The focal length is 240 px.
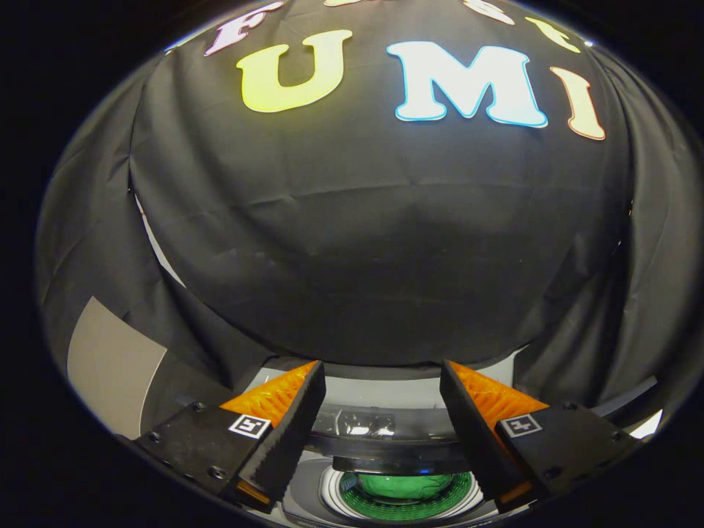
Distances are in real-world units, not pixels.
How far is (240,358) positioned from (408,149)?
1.207 metres

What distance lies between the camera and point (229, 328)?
0.950 meters

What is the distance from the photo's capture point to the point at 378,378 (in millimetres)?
991

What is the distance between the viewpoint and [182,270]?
2.462ft

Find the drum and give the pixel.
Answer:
[402,506]

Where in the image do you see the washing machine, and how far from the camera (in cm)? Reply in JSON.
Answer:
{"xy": [367, 396], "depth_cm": 95.2}

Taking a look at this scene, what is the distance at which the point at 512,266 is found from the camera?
1.922 feet

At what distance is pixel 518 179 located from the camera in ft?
1.441

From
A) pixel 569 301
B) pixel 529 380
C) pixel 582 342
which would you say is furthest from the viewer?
pixel 529 380

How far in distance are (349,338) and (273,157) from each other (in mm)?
766

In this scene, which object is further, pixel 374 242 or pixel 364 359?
pixel 364 359

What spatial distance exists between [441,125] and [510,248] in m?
0.415

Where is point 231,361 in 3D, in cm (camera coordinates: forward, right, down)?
(98.3, -61.4, 52.7)

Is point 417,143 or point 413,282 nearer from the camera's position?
point 417,143

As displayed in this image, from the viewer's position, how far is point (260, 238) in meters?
0.691

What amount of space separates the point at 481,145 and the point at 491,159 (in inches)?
1.76

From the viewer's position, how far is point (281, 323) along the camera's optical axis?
91.0 cm

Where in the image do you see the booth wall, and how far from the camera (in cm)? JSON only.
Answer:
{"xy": [381, 257], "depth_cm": 64.5}

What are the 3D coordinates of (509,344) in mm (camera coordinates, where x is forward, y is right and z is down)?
(849, 692, 413)

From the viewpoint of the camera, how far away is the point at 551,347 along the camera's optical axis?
66.4 centimetres
